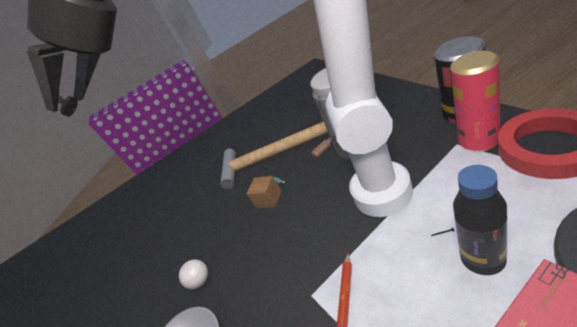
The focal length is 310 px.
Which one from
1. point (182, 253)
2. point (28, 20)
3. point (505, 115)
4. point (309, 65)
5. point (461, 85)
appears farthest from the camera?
point (309, 65)

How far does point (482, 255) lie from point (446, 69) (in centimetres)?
27.6

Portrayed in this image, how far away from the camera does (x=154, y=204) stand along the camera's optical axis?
72.5 cm

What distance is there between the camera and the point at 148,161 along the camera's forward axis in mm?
1423

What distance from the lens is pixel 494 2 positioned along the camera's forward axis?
225.8cm

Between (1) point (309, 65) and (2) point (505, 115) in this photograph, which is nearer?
(2) point (505, 115)

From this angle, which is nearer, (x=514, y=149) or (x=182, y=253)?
(x=514, y=149)

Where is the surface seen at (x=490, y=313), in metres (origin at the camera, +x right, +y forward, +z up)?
(0.197, 0.306, -0.146)

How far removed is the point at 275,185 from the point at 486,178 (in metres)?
0.350

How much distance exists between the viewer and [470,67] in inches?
15.15

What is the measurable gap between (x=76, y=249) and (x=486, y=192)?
0.808m

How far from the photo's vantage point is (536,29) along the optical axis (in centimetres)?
180.8

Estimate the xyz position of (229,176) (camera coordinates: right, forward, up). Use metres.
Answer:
(-0.120, 0.641, -0.026)

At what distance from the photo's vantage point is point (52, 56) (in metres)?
0.287

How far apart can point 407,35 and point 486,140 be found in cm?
231.0

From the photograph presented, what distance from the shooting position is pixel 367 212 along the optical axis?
0.442 meters

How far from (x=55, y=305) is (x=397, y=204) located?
64.8 cm

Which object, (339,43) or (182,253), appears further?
(182,253)

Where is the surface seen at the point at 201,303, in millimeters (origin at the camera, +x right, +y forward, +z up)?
(-128, 460, -205)

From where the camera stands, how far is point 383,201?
16.43 inches

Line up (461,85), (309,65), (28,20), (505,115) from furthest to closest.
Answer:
(309,65)
(505,115)
(461,85)
(28,20)

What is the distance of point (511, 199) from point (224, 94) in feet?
5.837

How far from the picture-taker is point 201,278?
1.523 feet
